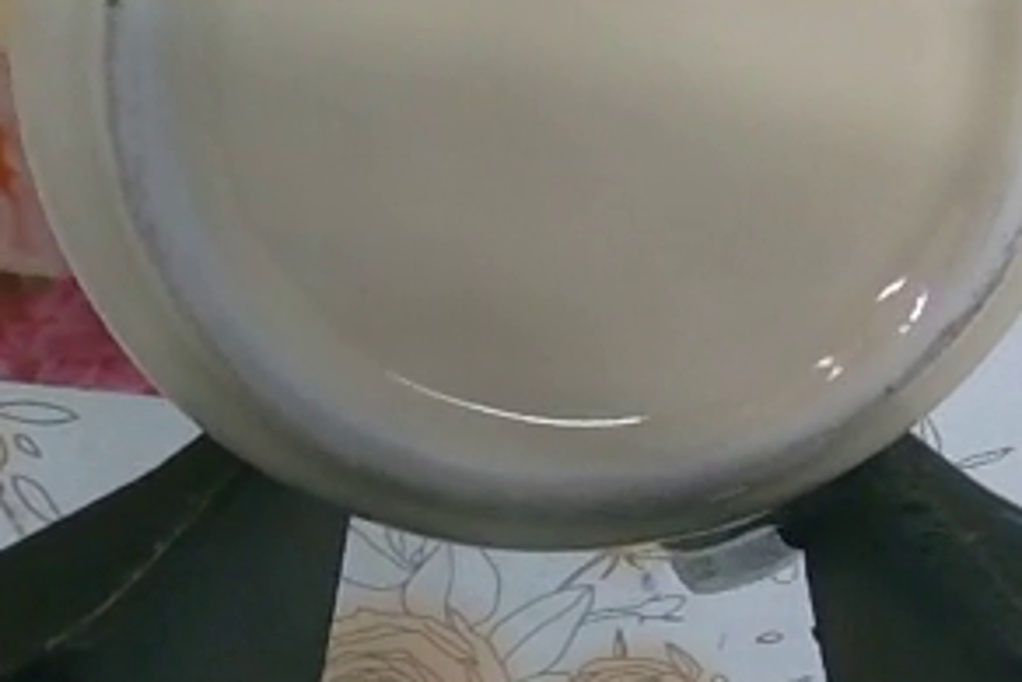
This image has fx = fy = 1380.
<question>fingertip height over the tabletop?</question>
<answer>5.3 centimetres.</answer>
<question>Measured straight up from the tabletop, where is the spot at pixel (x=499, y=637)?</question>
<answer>0.0 centimetres.</answer>
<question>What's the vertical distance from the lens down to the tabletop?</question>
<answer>18.4 centimetres.</answer>
